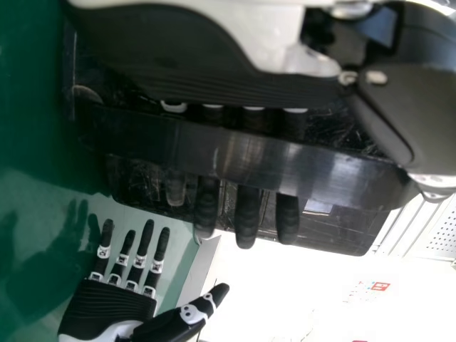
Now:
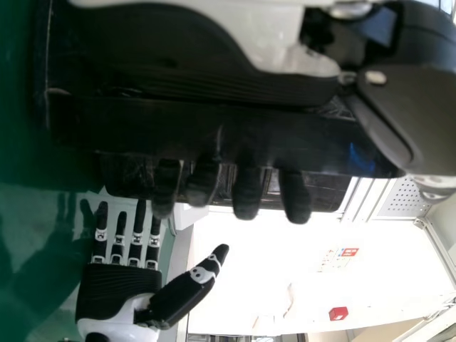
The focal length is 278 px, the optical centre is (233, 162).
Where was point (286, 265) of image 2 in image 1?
[312, 290]
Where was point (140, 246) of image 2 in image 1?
[140, 270]
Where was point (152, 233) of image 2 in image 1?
[155, 258]
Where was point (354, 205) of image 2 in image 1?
[391, 239]
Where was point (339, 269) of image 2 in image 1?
[366, 302]
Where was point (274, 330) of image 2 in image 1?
out of view
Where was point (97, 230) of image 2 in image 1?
[100, 247]
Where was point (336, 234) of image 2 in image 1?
[368, 267]
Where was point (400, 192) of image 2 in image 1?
[441, 231]
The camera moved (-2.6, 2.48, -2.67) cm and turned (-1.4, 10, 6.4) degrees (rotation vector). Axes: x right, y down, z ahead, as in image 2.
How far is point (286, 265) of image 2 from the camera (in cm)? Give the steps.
Same point in image 1: (312, 290)
Lens distortion: too large to triangulate
Estimated depth ≈ 89.7 cm
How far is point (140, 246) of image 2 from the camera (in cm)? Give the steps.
Same point in image 1: (140, 270)
Lens distortion: too large to triangulate
Estimated depth ≈ 26.9 cm
